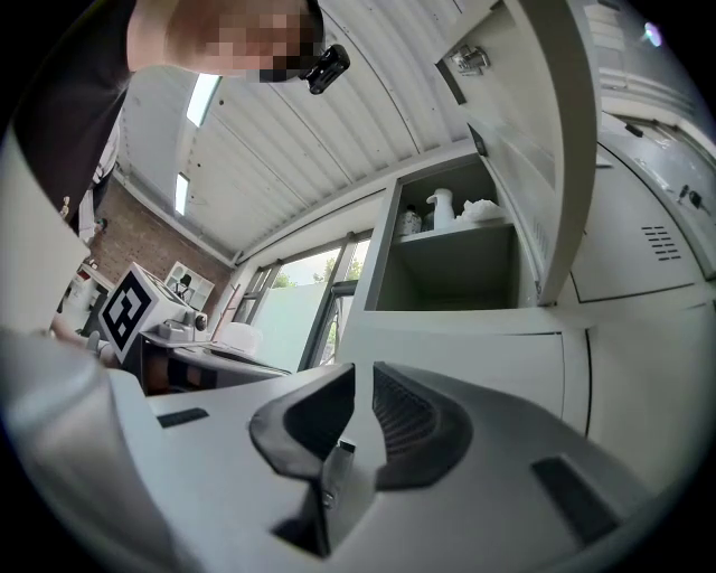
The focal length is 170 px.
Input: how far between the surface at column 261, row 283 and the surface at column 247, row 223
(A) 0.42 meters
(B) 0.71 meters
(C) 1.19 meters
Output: (C)
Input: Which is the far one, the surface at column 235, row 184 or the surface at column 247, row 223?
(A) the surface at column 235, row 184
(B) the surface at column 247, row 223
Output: (B)
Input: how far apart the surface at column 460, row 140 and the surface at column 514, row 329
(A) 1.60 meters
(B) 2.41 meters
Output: (A)
